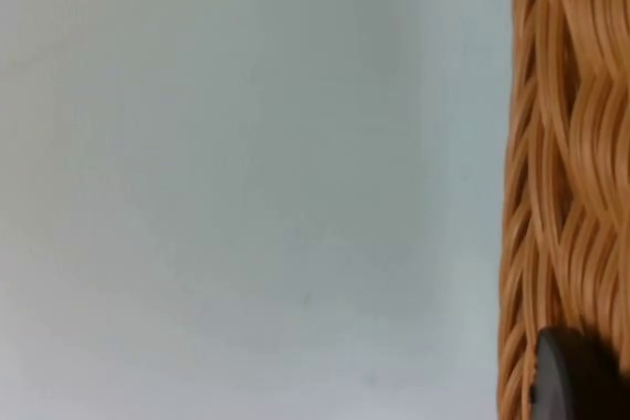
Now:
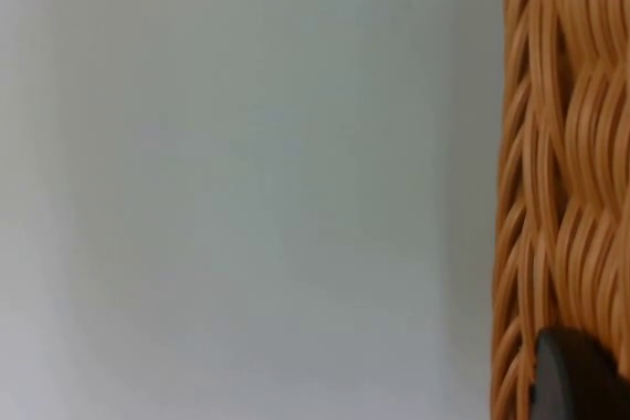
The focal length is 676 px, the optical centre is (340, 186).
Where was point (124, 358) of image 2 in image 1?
out of view
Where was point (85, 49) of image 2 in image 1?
out of view
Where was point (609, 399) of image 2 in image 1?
on the gripper
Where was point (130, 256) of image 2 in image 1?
out of view
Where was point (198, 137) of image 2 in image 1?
out of view
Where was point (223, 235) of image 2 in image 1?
out of view
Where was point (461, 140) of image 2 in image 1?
out of view
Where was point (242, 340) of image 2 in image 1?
out of view
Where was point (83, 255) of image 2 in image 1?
out of view
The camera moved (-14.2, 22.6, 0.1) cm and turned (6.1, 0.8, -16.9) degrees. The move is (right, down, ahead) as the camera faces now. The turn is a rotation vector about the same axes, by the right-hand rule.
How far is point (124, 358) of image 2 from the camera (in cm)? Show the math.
Same point in image 1: out of view, so can't triangulate
Depth by eye ≈ 28.3 cm
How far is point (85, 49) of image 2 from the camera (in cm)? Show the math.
Same point in image 1: out of view, so can't triangulate
Depth by eye ≈ 28.4 cm
